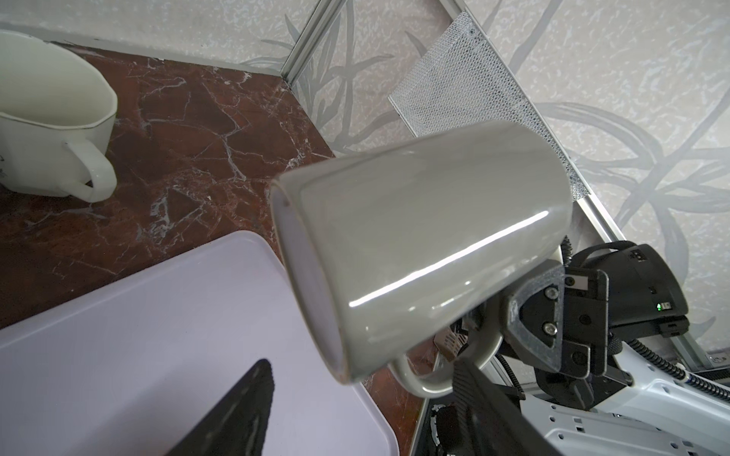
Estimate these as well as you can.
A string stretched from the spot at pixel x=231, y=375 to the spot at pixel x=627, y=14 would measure 74.8 centimeters.
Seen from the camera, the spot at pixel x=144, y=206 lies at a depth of 30.2 centimeters.
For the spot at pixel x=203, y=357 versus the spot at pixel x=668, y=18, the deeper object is the spot at pixel x=668, y=18.
